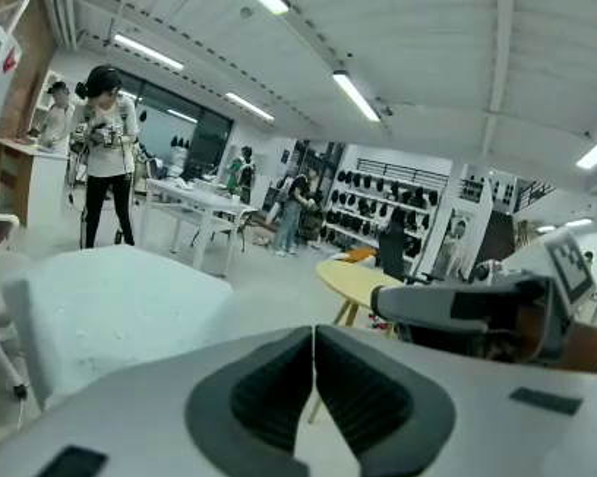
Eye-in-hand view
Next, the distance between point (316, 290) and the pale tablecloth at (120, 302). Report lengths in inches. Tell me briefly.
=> The Euclidean distance from point (316, 290) to the pale tablecloth at (120, 302) measures 92.9in.
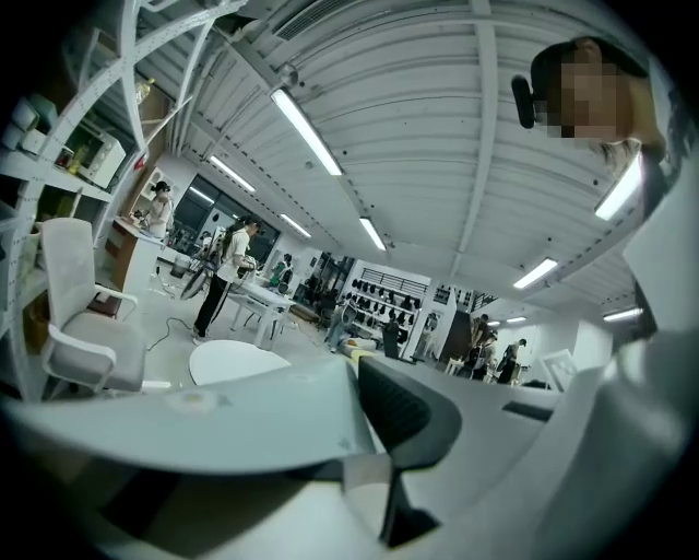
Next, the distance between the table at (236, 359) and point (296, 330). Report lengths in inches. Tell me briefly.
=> The Euclidean distance from the table at (236, 359) to point (296, 330) measures 126.7in.
